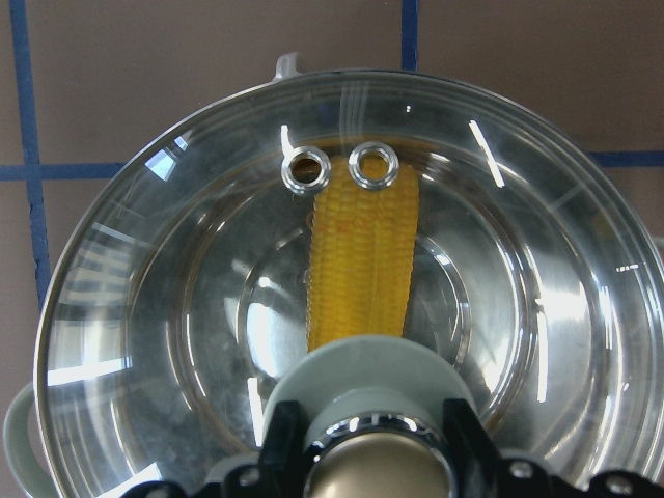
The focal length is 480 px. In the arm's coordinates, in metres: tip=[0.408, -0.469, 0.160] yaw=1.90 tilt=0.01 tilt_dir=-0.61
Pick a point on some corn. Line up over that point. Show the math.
Corn: at (362, 269)
Where the gripper would land: (370, 426)
Error right in the picture ≈ 0.001 m
Error up in the picture ≈ 0.044 m
Picture right, in the arm's axes = (cos(yaw), sin(yaw)) = (cos(1.90), sin(1.90)) = (-0.323, 0.946)
Picture up, in the arm's axes = (-sin(yaw), cos(yaw)) = (-0.946, -0.323)
Move = error right * picture right + error up * picture up = 0.001 * (-0.323, 0.946) + 0.044 * (-0.946, -0.323) = (-0.042, -0.013) m
Goal = tip + move = (0.408, -0.469) + (-0.042, -0.013) = (0.366, -0.482) m
Distance to move = sqrt((-0.042)^2 + (-0.013)^2) = 0.044 m
Lined up to begin with (within 0.02 m)? 0.044 >= 0.02, so no
